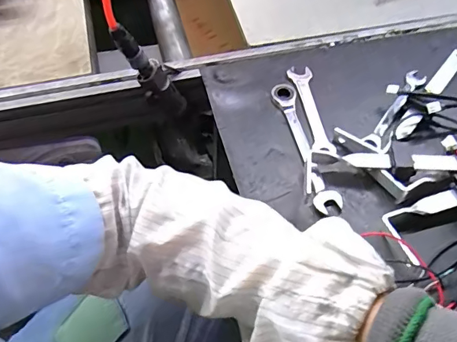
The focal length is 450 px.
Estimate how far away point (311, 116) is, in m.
0.603
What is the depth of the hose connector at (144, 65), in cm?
60.5
